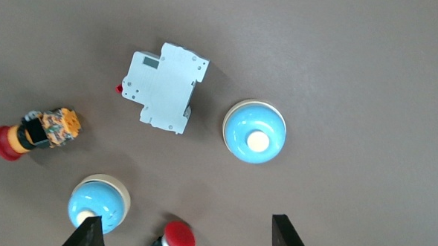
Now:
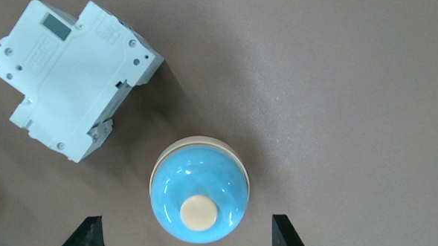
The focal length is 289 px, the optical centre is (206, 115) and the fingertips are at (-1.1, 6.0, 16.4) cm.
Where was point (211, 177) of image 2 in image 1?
[259, 121]
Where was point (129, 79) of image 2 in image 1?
[197, 78]
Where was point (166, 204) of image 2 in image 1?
[238, 143]
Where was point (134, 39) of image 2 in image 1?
[194, 55]
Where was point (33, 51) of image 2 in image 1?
[142, 79]
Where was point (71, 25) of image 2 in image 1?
[158, 59]
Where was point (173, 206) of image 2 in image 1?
[242, 142]
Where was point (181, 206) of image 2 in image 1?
[247, 141]
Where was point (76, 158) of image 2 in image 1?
[180, 131]
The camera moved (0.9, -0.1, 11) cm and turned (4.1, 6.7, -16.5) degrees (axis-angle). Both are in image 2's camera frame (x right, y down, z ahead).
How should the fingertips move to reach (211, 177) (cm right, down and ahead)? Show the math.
In image 1: (259, 121)
Lens distortion: small
With the camera's turn undone = (259, 121) rotated by (-4.1, -6.7, 16.5) degrees = (219, 151)
Shift in y = 151 - 177 = -26 px
Pixels from centre = 151 - 115 = 36 px
Depth = (focal length * move down - pixels from centre * move ahead) / shift = (289 * (-0.1) - 36 * 11) / (-26) = (-28.9 - 396) / (-26) = -424.9 / (-26) = 16.3 cm
Right of the camera = (x - centre x) * depth / focal length = (211 - 206) * 16.3 / 289 = 0.3 cm
Down from the camera = (y - centre y) * depth / focal length = (177 - 115) * 16.3 / 289 = 3.5 cm
From the fingertips = (right, down, depth) - fingertips = (0.3, 3.5, 16.3) - (-1.1, 6.0, 16.4) = (1.4, -2.5, -0.1) cm
Would closing now pinch that exact spot? no
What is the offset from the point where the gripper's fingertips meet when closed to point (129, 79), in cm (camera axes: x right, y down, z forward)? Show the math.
In image 1: (197, 78)
Lens distortion: small
With the camera's turn undone = (197, 78) rotated by (-4.1, -6.7, 16.5) degrees = (172, 93)
Shift in x = 172 - 129 = 43 px
Pixels from centre = 172 - 206 = -34 px
Depth = (focal length * move right - pixels from centre * move ahead) / shift = (289 * 0.9 - (-34) * 11) / 43 = (260.1 - (-374)) / 43 = 634.1 / 43 = 14.7 cm
Right of the camera = (x - centre x) * depth / focal length = (129 - 206) * 14.7 / 289 = -3.9 cm
Down from the camera = (y - centre y) * depth / focal length = (79 - 115) * 14.7 / 289 = -1.8 cm
From the fingertips = (right, down, depth) - fingertips = (-3.9, -1.8, 14.7) - (-1.1, 6.0, 16.4) = (-2.8, -7.8, -1.7) cm
Would closing now pinch that exact spot? no
